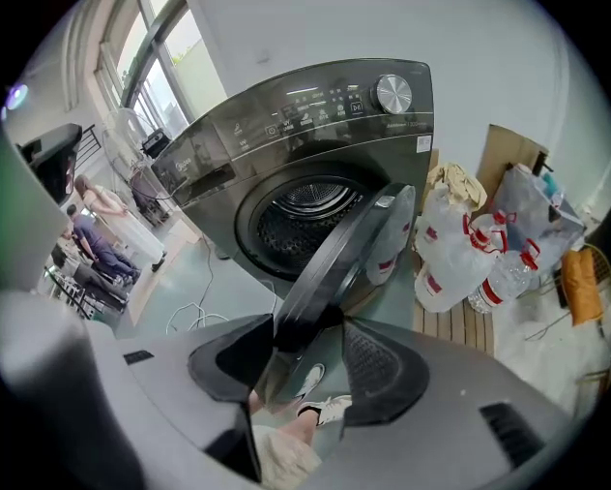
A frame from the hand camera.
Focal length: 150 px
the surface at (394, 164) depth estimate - 249 mm.
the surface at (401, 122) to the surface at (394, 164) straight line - 84 mm.
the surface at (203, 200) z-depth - 298 mm.
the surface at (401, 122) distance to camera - 184 mm.
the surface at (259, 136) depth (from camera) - 206 mm.
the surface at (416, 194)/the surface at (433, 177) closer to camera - The surface at (416, 194).
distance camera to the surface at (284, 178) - 273 mm.
